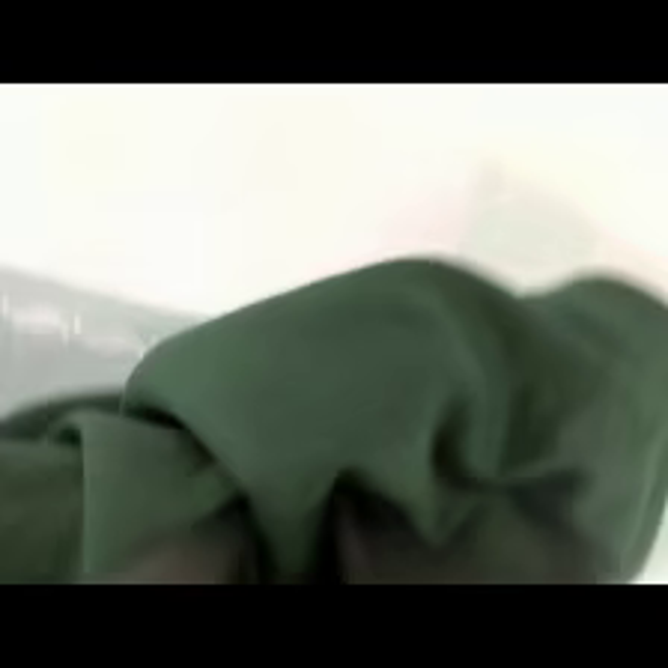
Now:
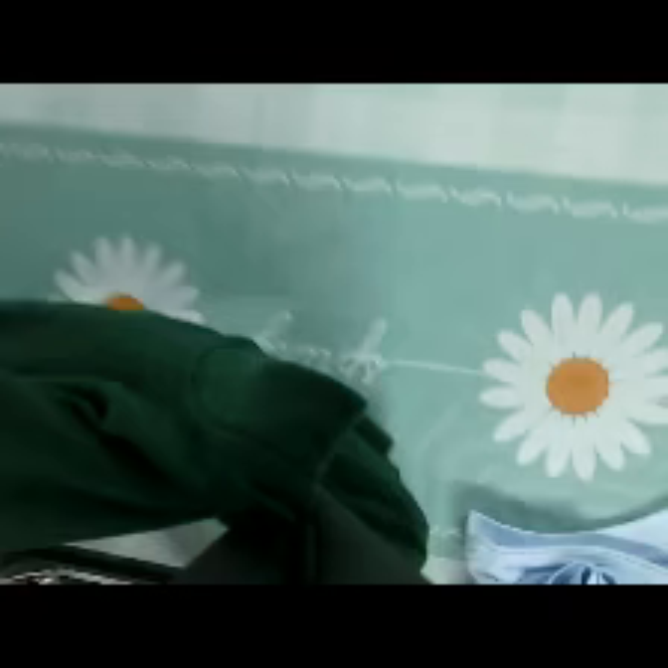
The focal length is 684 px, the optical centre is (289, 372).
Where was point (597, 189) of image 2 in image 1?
out of view
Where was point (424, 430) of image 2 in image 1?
out of view
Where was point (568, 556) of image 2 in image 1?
out of view
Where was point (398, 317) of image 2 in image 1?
out of view
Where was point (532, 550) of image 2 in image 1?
out of view
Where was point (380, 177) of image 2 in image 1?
out of view
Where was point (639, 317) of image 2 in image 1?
out of view
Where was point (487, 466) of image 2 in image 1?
out of view
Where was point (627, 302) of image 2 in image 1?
out of view
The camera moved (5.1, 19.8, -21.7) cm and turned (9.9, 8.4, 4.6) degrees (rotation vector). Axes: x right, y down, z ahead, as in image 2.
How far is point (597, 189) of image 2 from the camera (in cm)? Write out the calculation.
In image 1: out of view, so can't triangulate
Depth ≈ 42.6 cm
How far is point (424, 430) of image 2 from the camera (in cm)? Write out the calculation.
In image 1: out of view, so can't triangulate
Depth ≈ 46.1 cm
